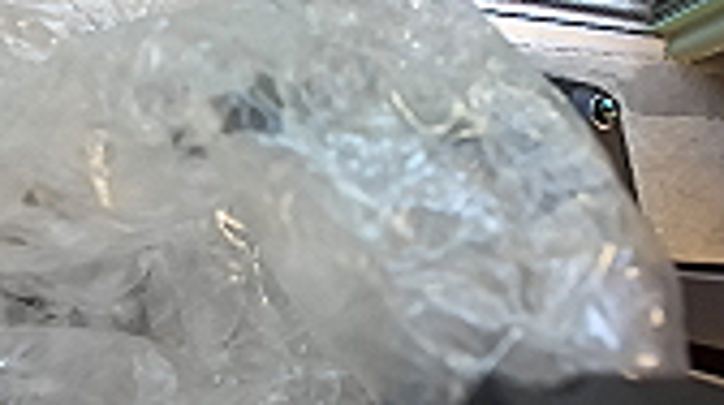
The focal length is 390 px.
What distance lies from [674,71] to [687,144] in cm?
21.6

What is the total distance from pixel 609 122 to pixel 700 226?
0.705 metres

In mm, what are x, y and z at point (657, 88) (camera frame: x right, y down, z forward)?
(820, -318, 1083)

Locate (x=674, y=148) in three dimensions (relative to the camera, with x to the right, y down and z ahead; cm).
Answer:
(85.6, -14.8, 106.9)

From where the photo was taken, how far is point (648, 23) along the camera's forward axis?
1.096 meters

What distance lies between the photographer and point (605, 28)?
3.454 ft

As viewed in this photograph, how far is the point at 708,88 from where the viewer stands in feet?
3.752

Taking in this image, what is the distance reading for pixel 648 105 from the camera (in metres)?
1.064

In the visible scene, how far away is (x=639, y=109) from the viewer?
41.42 inches

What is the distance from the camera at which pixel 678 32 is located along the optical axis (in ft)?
3.505

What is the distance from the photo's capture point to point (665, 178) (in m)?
1.043

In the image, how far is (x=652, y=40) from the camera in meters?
1.104

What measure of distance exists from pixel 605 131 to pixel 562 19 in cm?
57.1

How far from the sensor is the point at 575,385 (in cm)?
7.4

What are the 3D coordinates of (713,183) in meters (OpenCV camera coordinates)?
(0.981, -0.055, 1.089)
